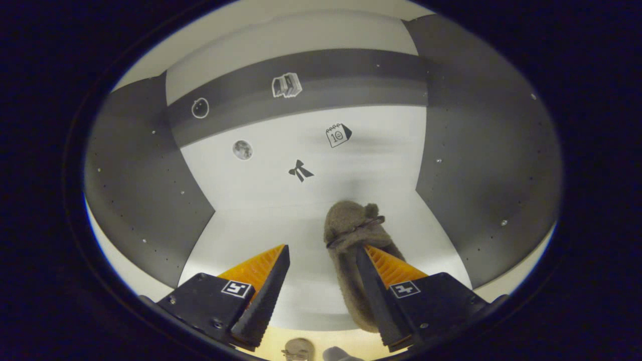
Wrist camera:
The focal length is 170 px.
The camera is separated from the surface at 282,70 by eighteen centimetres.
Looking through the camera, the surface at 318,149 is about twenty-seven centimetres away.
Judging by eye, the surface at 224,93 is nineteen centimetres from the camera.
Going straight from the surface at 265,198 to the surface at 244,203 covers six centimetres.
The surface at 312,95 lies at roughly twenty-one centimetres from the camera.
From where the picture was taken, the surface at 365,142 is about twenty-six centimetres away.
The camera sees the surface at 265,198 at a depth of thirty-two centimetres.
